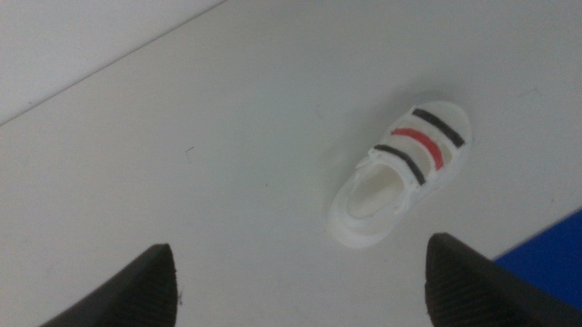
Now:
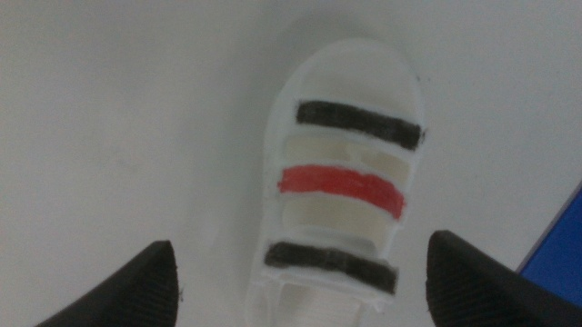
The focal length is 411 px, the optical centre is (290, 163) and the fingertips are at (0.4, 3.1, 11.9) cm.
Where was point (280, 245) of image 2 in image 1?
[382, 145]
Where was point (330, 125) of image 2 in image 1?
[426, 120]
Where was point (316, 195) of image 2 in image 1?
[407, 138]
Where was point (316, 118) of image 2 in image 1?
[421, 115]
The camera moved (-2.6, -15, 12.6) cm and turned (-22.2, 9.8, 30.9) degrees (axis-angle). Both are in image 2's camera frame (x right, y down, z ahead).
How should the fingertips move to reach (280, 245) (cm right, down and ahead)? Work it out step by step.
In image 1: (382, 145)
Lens distortion: small
Without the rotation = (382, 145) rotated by (22.2, -9.8, -30.9) degrees = (250, -48)
Disparity in y = -48 − 245 = -293 px
Pixels from centre = -48 − 163 = -211 px
Depth = (focal length × move down − pixels from centre × move ahead) ÷ disparity = (411 × (-15) − (-211) × 12.6) ÷ (-293) = (-6165 − (-2658.6)) ÷ (-293) = -3506.4 ÷ (-293) = 12.0 cm
Right of the camera = (x − centre x) × depth ÷ focal length = (280 − 290) × 12.0 ÷ 411 = -0.3 cm
Down from the camera = (y − centre y) × depth ÷ focal length = (245 − 163) × 12.0 ÷ 411 = 2.4 cm
Offset = (right, down, depth) − fingertips = (-0.3, 2.4, 12.0) − (0.4, 3.1, 11.9) = (-0.7, -0.7, 0.1) cm
Is that point where the fingertips would close? yes
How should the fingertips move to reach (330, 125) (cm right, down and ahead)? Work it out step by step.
In image 1: (426, 120)
Lens distortion: small
Without the rotation = (426, 120) rotated by (22.2, -9.8, -30.9) degrees = (277, -101)
Disparity in y = -101 − 125 = -226 px
Pixels from centre = -101 − 163 = -264 px
Depth = (focal length × move down − pixels from centre × move ahead) ÷ disparity = (411 × (-15) − (-264) × 12.6) ÷ (-226) = (-6165 − (-3326.4)) ÷ (-226) = -2838.6 ÷ (-226) = 12.6 cm
Right of the camera = (x − centre x) × depth ÷ focal length = (330 − 290) × 12.6 ÷ 411 = 1.2 cm
Down from the camera = (y − centre y) × depth ÷ focal length = (125 − 163) × 12.6 ÷ 411 = -1.2 cm
Offset = (right, down, depth) − fingertips = (1.2, -1.2, 12.6) − (0.4, 3.1, 11.9) = (0.8, -4.3, 0.7) cm
Is that point where the fingertips would close? no
